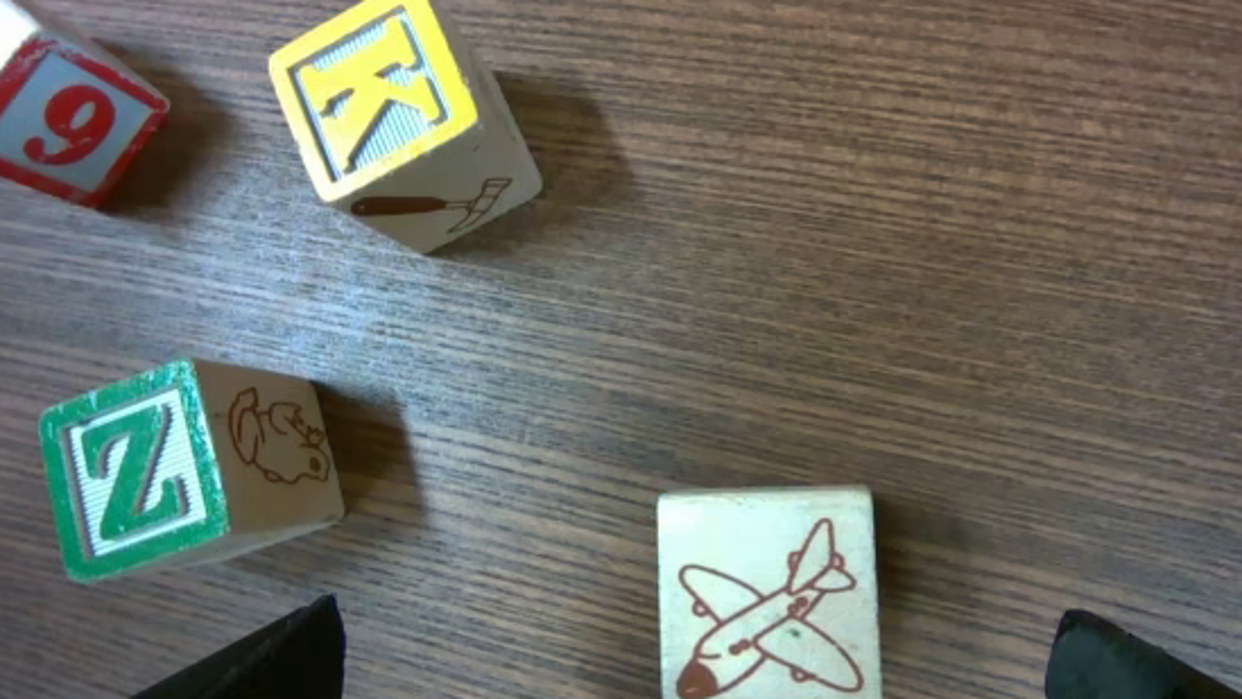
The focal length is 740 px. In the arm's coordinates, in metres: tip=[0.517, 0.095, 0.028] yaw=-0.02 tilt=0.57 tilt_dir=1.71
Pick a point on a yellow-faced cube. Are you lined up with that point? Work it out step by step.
Yellow-faced cube: pixel (399, 118)
Going straight down, the gripper lands at: (699, 637)
Gap right in the image ≈ -0.048 m
Gap up in the image ≈ 0.078 m
Image right, in the arm's axes = (cos(yaw), sin(yaw)) = (cos(-0.02), sin(-0.02)) = (1.000, -0.020)
Image up, in the arm's axes = (-sin(yaw), cos(yaw)) = (0.020, 1.000)
Move = gap right · image right + gap up · image up = -0.048 · (1.000, -0.020) + 0.078 · (0.020, 1.000) = (-0.046, 0.079) m
Goal = tip + move = (0.517, 0.095) + (-0.046, 0.079) = (0.471, 0.174) m
Distance to move = √((-0.046)² + 0.079²) = 0.091 m
Lined up (within 0.02 m)? 0.091 ≥ 0.02, so no
